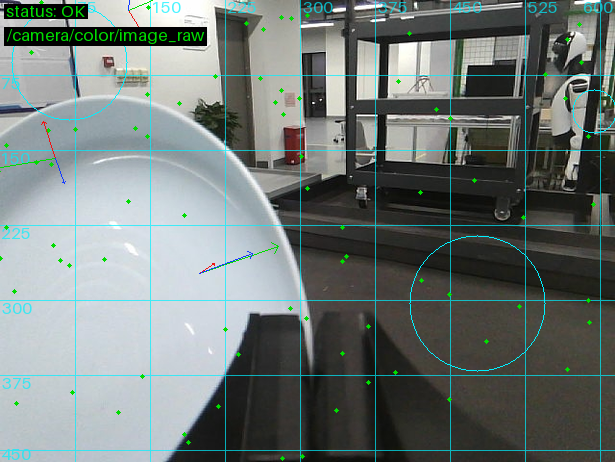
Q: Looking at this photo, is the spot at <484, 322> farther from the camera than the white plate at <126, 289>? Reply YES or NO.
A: YES
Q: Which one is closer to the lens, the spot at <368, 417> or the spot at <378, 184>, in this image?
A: the spot at <368, 417>
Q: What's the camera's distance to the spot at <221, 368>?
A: 16cm
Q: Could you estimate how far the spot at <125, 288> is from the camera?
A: 16cm
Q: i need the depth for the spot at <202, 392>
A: 16cm
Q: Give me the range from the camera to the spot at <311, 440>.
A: 8cm
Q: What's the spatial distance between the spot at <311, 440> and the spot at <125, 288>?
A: 11cm
